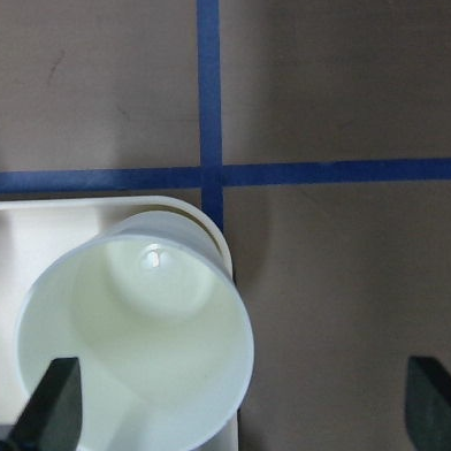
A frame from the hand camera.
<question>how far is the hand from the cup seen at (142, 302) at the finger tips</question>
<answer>10.3 centimeters</answer>
